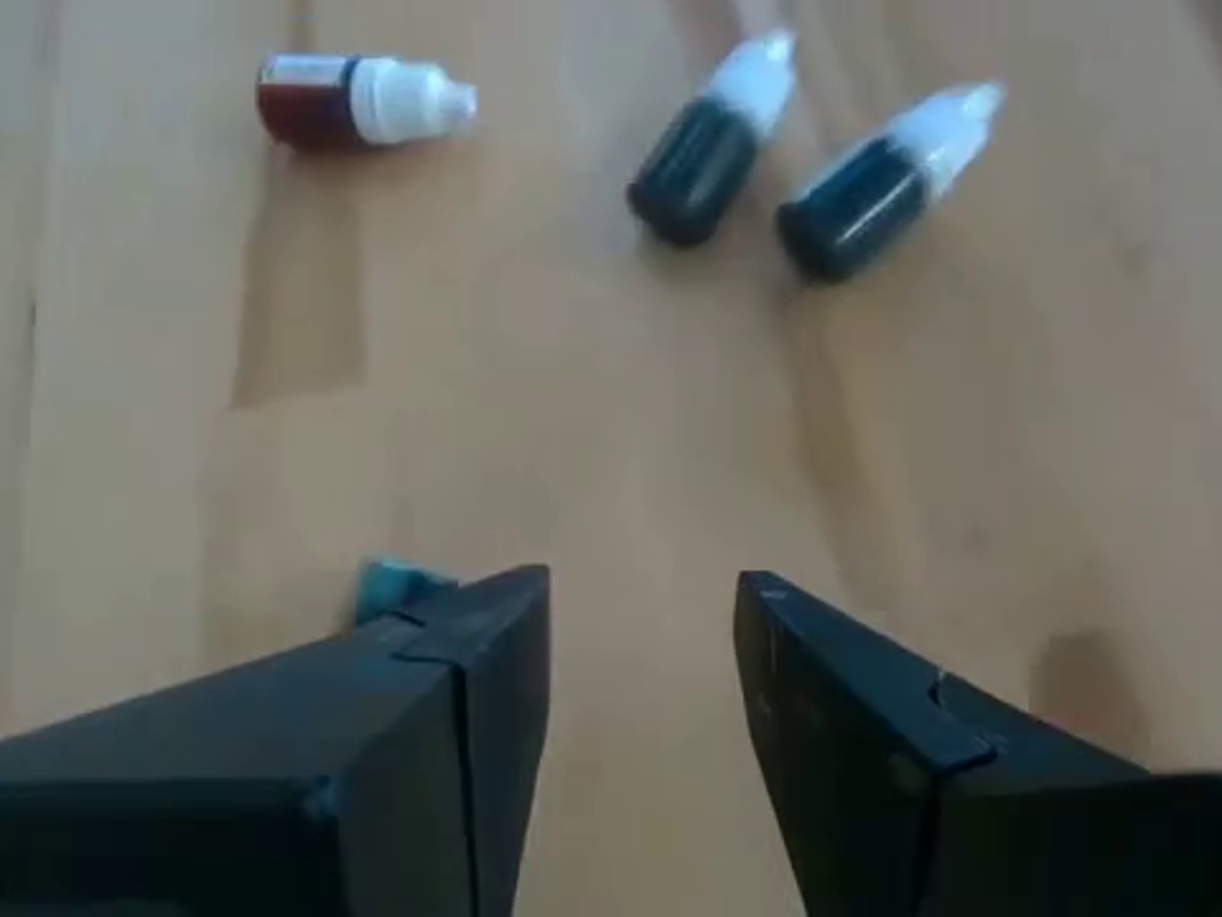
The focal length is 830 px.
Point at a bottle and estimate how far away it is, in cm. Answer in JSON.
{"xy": [856, 207], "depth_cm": 15.2}
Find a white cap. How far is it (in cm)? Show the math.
Location: (943, 131)
Opposite edges: (934, 97), (977, 154)
Size in pixels = √((977 − 934)² + (154 − 97)²) = 71 px
Actual size ≈ 1.4 cm
Depth = focal length × actual size / size in pixels = 830 × 1.4 / 71 = 16.4 cm
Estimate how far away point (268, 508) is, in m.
0.171
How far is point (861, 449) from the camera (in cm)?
15.3
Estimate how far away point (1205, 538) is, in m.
0.138
